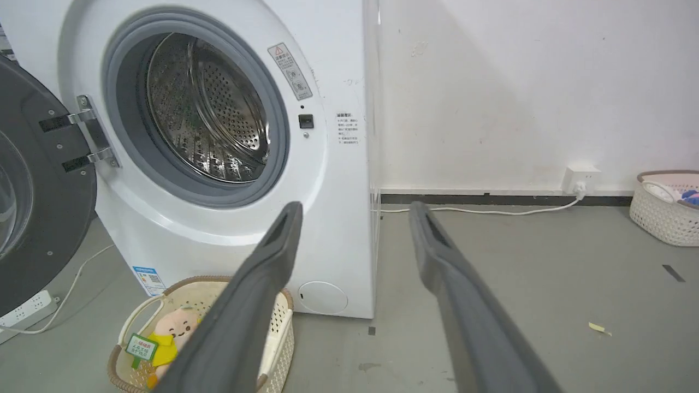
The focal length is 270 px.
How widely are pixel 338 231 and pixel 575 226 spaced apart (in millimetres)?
850

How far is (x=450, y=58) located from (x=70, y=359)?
1256mm

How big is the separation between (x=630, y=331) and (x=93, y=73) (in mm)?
1165

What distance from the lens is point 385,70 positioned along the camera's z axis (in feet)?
2.657

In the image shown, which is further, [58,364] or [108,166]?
[58,364]

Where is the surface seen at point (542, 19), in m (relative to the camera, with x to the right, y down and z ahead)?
(0.533, -0.476, 0.696)

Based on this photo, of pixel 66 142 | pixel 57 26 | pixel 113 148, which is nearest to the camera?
pixel 57 26

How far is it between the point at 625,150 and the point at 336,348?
1.076m

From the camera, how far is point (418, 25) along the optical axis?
2.445 feet

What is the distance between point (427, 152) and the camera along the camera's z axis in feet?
3.026

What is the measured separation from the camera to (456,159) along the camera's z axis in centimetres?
91.8

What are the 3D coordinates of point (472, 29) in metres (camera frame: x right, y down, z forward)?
(0.351, -0.461, 0.733)

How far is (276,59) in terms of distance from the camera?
0.373 metres

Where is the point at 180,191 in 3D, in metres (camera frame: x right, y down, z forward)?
(-0.330, -0.006, 0.527)

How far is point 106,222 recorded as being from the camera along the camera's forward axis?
1.889 ft

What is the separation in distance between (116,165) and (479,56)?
0.940 m

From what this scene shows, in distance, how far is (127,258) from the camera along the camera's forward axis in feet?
2.059

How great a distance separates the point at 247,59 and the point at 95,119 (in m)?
0.332

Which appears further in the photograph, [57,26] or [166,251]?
[166,251]

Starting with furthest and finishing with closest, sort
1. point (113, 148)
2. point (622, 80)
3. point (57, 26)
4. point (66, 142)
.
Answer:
point (622, 80) → point (113, 148) → point (66, 142) → point (57, 26)

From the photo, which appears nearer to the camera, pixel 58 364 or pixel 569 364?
pixel 569 364

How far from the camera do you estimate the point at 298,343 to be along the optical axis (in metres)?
0.595

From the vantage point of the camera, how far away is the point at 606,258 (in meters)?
0.722
